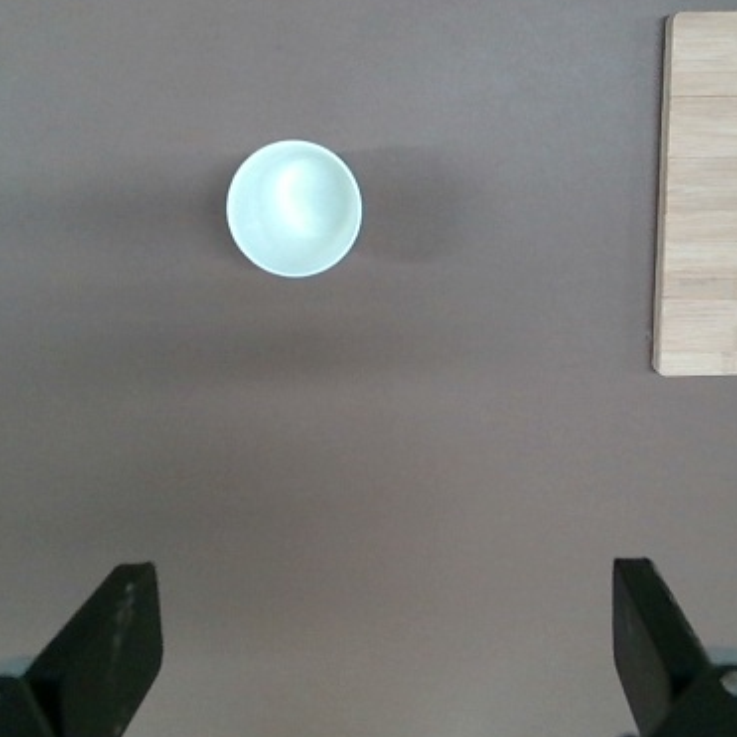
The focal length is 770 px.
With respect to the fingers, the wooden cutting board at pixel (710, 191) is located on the right.
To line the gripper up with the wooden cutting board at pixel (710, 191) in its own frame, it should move 19.2 cm to the right and 8.5 cm up.
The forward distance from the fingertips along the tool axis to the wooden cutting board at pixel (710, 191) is 34.5 cm.
